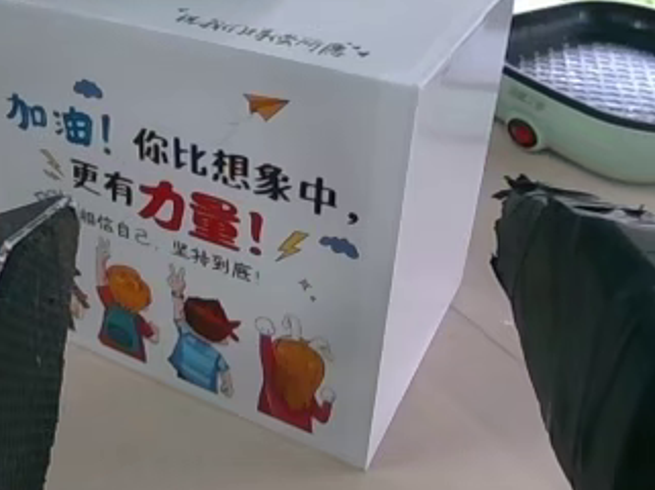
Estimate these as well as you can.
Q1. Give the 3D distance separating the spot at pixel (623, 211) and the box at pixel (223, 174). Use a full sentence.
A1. The spot at pixel (623, 211) and the box at pixel (223, 174) sit about 17.9cm from each other.

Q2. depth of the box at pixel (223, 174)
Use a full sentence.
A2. The camera's distance to the box at pixel (223, 174) comes out to 25.6cm.

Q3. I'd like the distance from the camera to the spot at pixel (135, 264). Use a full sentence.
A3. Seen from the camera, the spot at pixel (135, 264) lies at a depth of 29.3cm.

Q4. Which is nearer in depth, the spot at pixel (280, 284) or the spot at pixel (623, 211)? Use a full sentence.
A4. In the comparison between the spot at pixel (280, 284) and the spot at pixel (623, 211), the closer to the camera is the spot at pixel (623, 211).

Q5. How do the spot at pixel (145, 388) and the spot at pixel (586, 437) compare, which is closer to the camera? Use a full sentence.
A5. In the comparison between the spot at pixel (145, 388) and the spot at pixel (586, 437), the closer to the camera is the spot at pixel (586, 437).

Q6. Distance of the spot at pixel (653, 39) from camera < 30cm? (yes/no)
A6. No

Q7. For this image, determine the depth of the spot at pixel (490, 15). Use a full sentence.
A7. Judging by eye, the spot at pixel (490, 15) is 27.2cm from the camera.

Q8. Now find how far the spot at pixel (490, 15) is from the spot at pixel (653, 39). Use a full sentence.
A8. Going straight from the spot at pixel (653, 39) to the spot at pixel (490, 15) covers 35.7cm.

